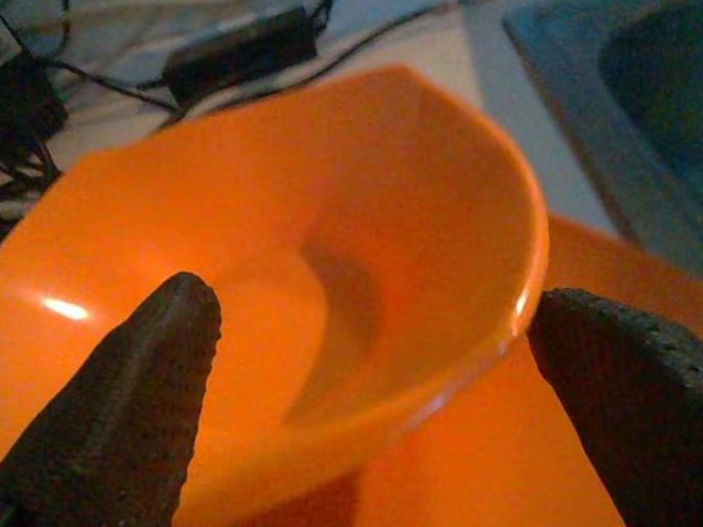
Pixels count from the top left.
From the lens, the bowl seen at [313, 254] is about 220 millimeters away.
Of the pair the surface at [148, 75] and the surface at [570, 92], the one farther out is the surface at [148, 75].
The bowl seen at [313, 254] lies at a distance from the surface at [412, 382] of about 126 millimeters.
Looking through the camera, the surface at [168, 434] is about 74 millimeters away.
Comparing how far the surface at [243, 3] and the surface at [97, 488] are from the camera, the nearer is the surface at [97, 488].
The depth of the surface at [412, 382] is 101 millimeters.
